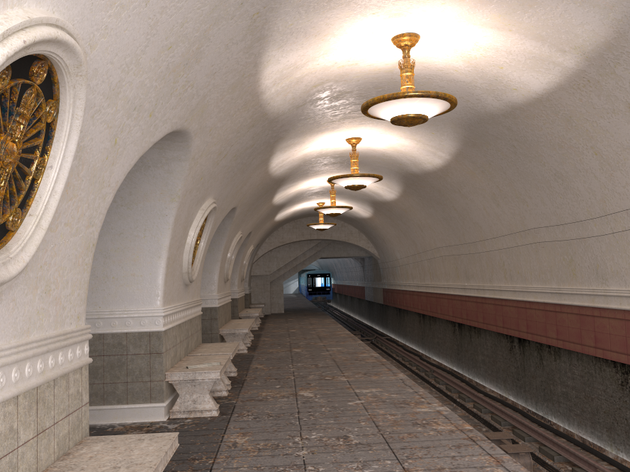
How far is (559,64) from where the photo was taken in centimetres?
642

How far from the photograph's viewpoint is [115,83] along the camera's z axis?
3636 millimetres

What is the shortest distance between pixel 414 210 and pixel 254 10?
12.0 m

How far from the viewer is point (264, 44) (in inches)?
215

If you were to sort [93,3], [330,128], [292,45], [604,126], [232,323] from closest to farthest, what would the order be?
1. [93,3]
2. [292,45]
3. [604,126]
4. [330,128]
5. [232,323]

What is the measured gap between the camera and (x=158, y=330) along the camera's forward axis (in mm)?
6930

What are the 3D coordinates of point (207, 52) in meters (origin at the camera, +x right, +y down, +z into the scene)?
(-0.80, -1.37, 4.68)

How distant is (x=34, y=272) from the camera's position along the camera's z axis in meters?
3.32

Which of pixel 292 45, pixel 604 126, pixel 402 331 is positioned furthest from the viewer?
pixel 402 331

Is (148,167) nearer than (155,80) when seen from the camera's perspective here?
No

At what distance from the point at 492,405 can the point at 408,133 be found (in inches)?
196

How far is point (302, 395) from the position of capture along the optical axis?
8.09 m

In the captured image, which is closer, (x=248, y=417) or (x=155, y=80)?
(x=155, y=80)

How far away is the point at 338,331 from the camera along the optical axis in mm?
17351

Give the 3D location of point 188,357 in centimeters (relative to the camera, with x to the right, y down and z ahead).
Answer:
(-168, 161, 839)

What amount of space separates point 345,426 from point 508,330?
6.51m

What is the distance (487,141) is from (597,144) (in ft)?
7.49

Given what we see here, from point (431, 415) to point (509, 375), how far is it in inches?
240

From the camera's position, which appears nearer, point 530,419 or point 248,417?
point 248,417

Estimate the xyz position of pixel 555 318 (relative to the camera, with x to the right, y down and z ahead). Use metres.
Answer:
(3.77, 1.29, 9.83)

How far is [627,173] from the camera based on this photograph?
7016 millimetres

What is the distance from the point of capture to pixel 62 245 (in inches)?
145

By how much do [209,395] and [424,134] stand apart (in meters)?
5.71
